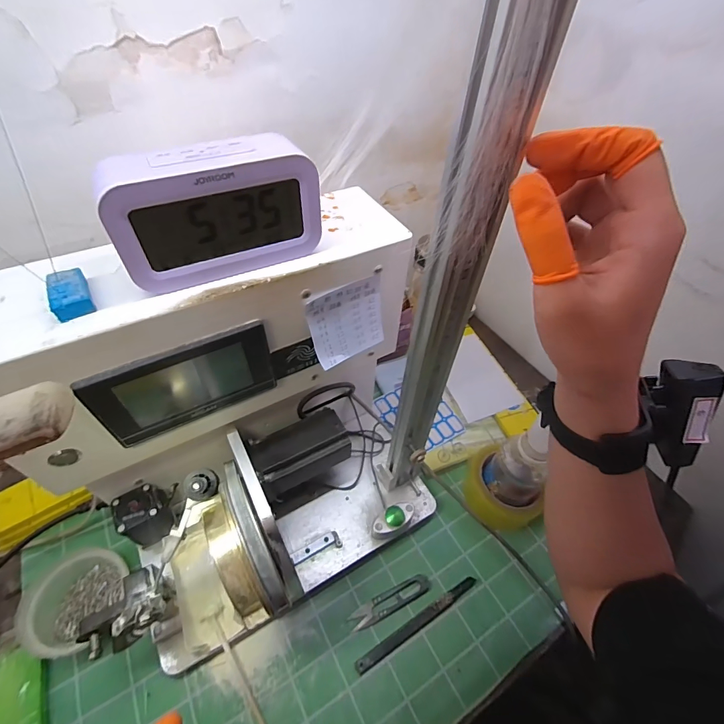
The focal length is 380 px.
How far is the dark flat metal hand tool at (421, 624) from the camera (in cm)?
43.7
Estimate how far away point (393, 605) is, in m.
0.45
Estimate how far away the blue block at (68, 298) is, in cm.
25.8
